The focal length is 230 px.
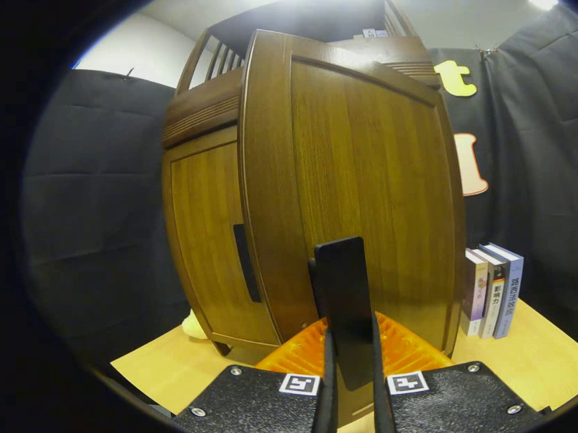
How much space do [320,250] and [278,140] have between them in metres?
0.09

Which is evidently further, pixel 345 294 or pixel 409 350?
pixel 345 294

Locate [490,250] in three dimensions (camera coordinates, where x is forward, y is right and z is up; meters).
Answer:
(0.375, 0.473, -0.100)

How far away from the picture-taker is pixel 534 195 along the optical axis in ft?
1.43

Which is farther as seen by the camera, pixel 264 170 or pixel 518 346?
pixel 518 346

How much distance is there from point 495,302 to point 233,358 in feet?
2.21

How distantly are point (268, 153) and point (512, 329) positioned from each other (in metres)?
0.69

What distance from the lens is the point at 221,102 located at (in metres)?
0.37

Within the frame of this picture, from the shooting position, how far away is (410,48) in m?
0.24

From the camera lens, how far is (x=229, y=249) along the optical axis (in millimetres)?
386

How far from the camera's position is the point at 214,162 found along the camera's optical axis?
380 mm

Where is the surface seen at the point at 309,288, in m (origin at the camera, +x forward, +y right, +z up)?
(0.155, 0.012, -0.059)

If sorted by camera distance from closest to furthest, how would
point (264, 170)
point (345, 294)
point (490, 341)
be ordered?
point (345, 294) → point (264, 170) → point (490, 341)

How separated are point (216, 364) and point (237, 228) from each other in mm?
454

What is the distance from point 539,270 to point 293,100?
957mm

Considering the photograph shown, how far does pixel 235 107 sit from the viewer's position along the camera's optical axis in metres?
0.36

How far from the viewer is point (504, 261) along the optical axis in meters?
0.30

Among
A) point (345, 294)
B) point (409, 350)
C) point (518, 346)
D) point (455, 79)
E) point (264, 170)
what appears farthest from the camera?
point (455, 79)

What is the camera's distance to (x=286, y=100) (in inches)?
5.97

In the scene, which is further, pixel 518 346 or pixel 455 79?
pixel 455 79

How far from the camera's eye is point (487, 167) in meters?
0.70

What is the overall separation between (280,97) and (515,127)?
3.379 ft

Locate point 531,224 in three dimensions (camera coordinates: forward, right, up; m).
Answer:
(0.457, 0.861, -0.036)
